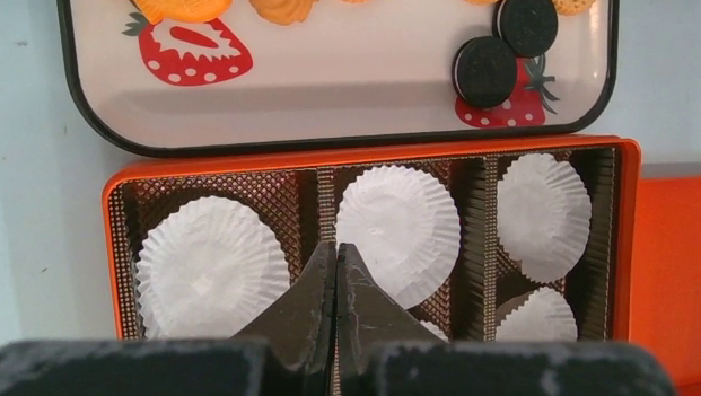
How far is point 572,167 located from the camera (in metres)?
0.340

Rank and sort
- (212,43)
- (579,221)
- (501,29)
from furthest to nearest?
(579,221)
(501,29)
(212,43)

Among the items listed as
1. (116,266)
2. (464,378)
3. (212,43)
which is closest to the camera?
(464,378)

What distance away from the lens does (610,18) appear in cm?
34.6

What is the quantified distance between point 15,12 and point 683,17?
0.465 meters

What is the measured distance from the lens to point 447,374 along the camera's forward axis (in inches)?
1.26

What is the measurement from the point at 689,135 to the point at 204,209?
399mm

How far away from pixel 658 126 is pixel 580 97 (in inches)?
3.73

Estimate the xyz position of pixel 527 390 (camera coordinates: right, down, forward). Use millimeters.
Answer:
(11, 12, 31)

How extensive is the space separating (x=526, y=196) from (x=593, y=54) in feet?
0.380

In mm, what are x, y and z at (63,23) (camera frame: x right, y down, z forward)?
(-138, -84, 228)

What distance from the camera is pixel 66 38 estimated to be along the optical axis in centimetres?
22.9

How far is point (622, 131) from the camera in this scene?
385mm

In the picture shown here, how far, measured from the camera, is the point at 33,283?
0.255 meters

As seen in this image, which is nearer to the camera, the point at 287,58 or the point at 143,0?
the point at 143,0

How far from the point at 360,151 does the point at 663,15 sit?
296 millimetres

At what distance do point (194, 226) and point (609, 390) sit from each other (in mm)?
262

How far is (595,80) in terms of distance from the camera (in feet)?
1.168

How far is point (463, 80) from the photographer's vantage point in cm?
31.4

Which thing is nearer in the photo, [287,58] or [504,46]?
[287,58]

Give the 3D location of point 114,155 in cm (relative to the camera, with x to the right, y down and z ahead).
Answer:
(-12.8, -2.3, 26.0)

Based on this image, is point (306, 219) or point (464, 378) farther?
point (306, 219)

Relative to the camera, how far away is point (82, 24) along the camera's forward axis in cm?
23.9
